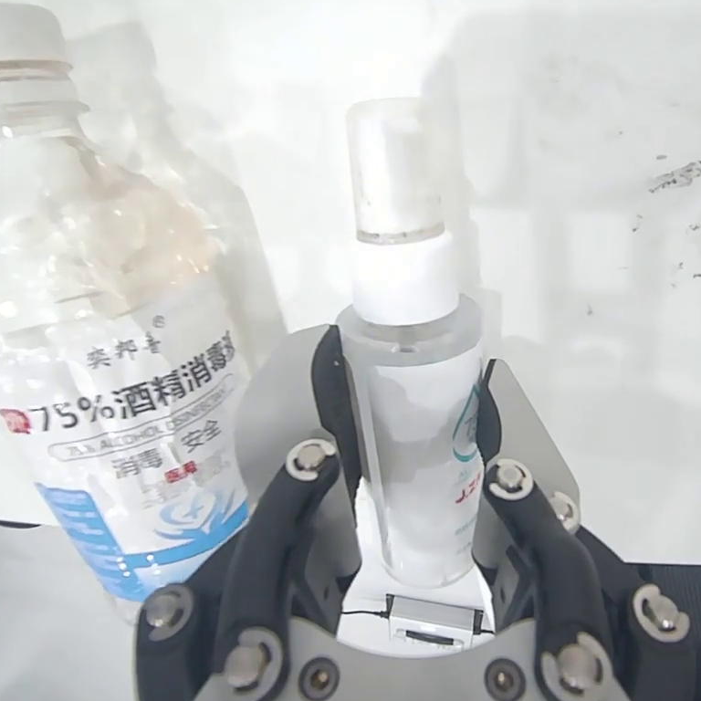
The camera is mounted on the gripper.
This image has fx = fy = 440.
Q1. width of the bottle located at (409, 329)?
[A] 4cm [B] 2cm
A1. [A] 4cm

